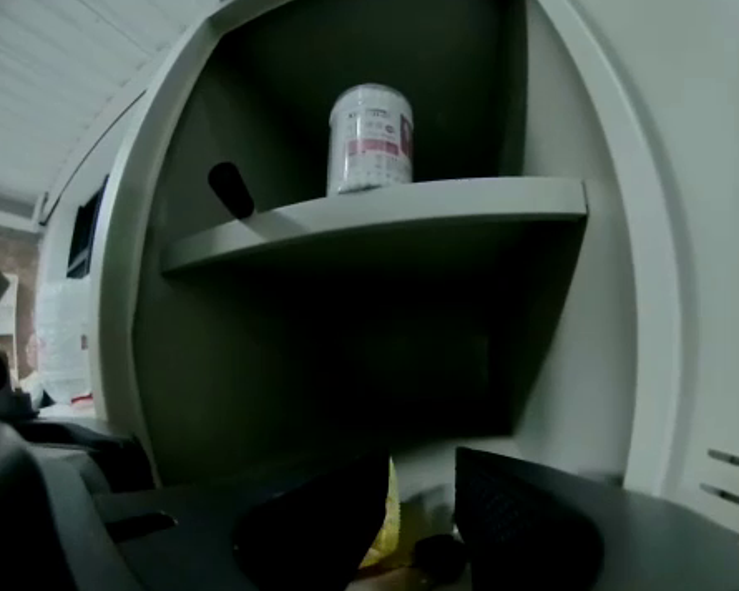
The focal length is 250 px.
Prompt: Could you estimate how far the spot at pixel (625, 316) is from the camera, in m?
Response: Estimated at 0.070 meters.

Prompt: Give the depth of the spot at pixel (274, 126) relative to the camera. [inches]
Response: 12.5 inches from the camera.

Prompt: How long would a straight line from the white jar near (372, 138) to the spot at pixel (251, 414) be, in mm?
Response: Straight line: 279 millimeters.

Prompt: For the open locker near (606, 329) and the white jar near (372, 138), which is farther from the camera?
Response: The white jar is deeper.

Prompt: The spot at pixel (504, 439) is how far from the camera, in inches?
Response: That's 9.5 inches.

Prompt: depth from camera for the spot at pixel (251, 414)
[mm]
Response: That's 253 millimeters.

